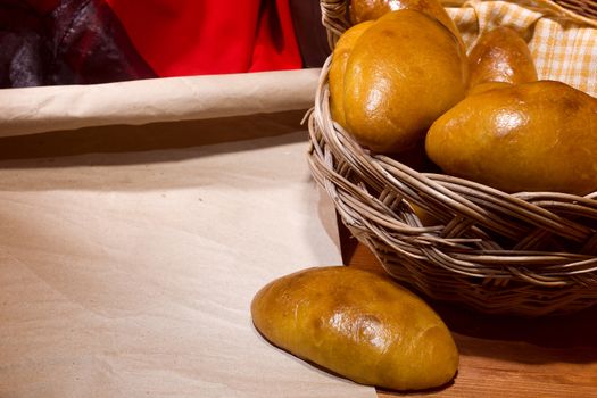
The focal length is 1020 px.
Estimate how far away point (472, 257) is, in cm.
58.5
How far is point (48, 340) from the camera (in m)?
0.641
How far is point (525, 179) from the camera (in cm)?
56.7
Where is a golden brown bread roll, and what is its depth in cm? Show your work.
Position in the image: (358, 328)
Opposite edges: (256, 296), (456, 359)
Span in the image = √((456 - 256)² + (359 - 296)²) = 210 px
True span ≈ 12.5 cm
Distance from the camera = focal length × true span / span in the image = 1020 × 12.5 / 210 = 60.7 cm
